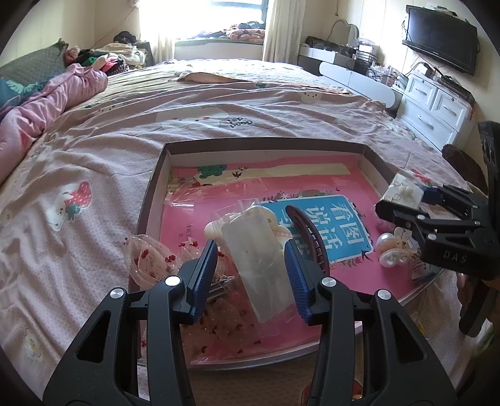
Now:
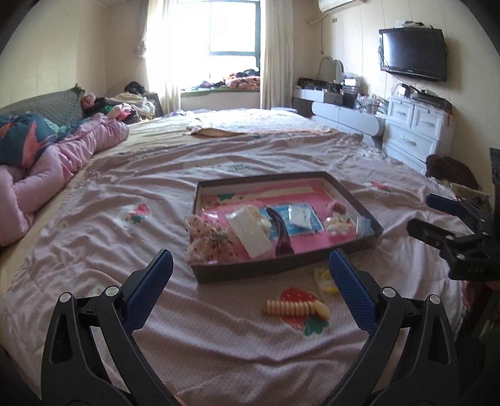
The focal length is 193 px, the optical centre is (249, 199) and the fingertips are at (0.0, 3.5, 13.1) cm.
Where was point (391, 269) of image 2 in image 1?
[441, 316]
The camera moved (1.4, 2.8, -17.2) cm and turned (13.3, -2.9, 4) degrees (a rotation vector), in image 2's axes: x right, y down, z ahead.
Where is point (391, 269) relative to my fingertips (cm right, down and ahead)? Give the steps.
Same point in image 1: (441, 316)
Lens distortion: too large to triangulate
Depth by eye ~ 22.9 cm
Right of the camera ~ 22.4 cm
Down from the camera ~ 11.1 cm
From the fingertips = (right, down, depth) - fingertips = (22.4, 11.1, 22.9) - (0.0, 3.5, 13.1) = (22.4, 7.6, 9.8) cm
Between the fingers? no
